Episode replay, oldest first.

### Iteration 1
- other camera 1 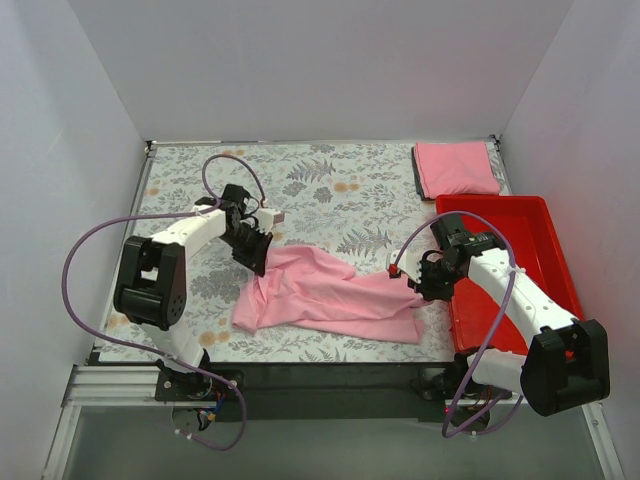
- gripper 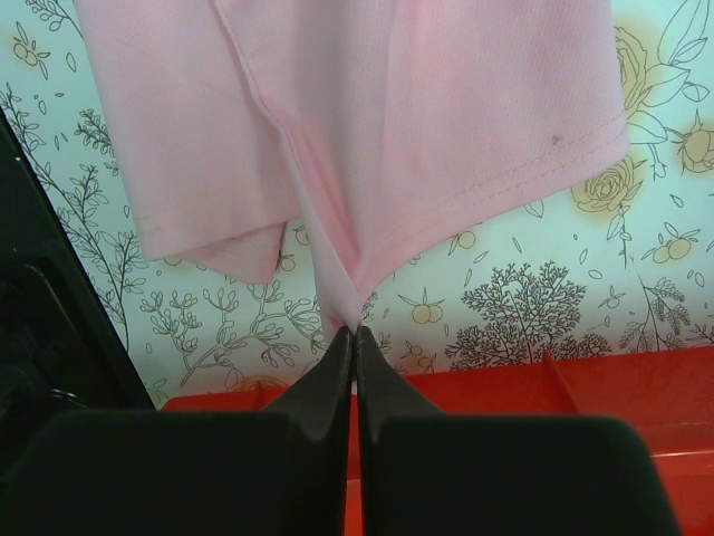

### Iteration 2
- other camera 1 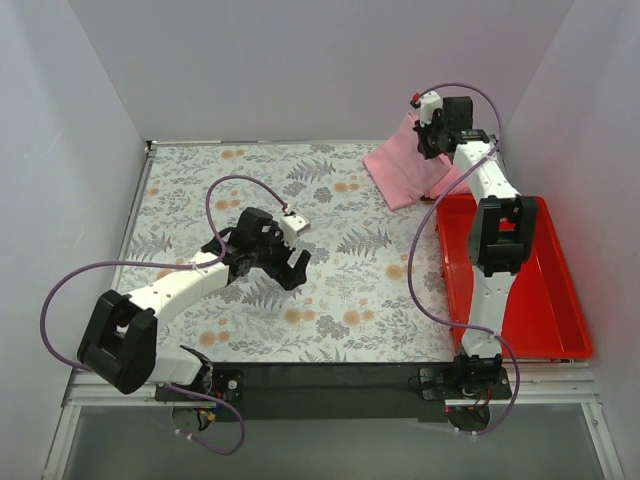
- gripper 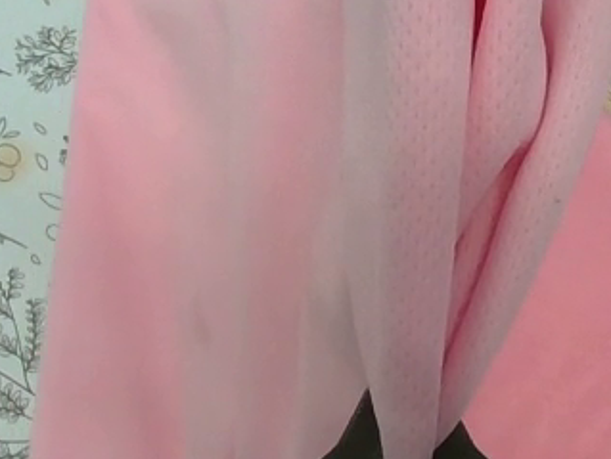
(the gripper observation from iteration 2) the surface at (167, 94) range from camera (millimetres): 264
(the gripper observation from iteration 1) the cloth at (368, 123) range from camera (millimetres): 157
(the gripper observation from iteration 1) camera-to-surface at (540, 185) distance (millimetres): 177
